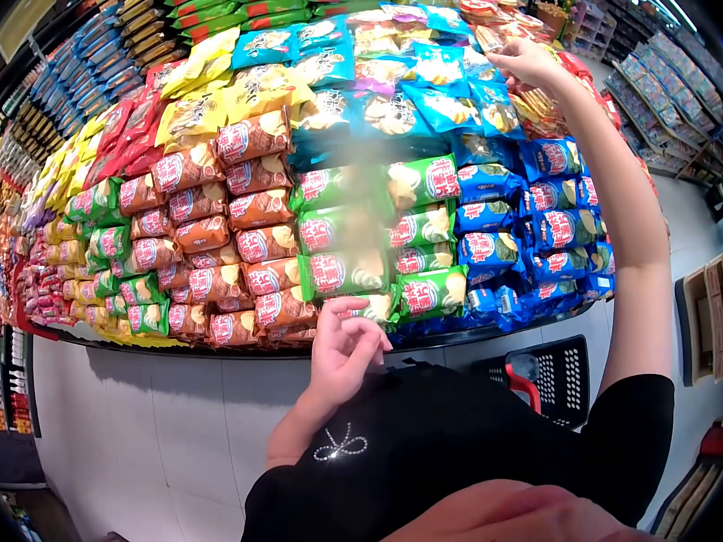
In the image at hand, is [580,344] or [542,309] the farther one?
[580,344]

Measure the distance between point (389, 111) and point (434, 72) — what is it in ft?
0.351

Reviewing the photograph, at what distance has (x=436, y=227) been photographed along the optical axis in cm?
32.5

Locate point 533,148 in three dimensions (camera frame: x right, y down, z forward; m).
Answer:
(0.233, -0.162, 0.295)

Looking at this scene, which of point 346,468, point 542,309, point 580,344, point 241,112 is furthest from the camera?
point 580,344

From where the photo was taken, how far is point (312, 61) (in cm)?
30.6

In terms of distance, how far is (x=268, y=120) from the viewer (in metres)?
0.262

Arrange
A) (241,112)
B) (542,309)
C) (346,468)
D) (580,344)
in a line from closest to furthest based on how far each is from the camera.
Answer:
1. (241,112)
2. (346,468)
3. (542,309)
4. (580,344)

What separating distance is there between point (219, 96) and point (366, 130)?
219 millimetres

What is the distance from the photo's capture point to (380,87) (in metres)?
0.289

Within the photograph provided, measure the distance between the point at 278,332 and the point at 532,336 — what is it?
1.500m

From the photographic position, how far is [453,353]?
4.399 ft

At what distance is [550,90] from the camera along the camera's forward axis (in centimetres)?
20.2

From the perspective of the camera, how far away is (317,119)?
0.313 metres

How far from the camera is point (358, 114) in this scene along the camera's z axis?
29.2 centimetres

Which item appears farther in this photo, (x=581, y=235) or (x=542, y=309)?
(x=542, y=309)

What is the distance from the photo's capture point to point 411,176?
29.1 cm

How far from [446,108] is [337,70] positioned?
0.153 m

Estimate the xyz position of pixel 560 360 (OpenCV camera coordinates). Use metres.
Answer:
(0.890, 0.406, 0.968)

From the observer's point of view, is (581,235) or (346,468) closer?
(581,235)

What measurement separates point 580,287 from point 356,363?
384 millimetres

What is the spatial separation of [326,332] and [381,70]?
31.7 cm

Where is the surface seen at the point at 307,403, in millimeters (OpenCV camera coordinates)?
(-57, 141, 269)
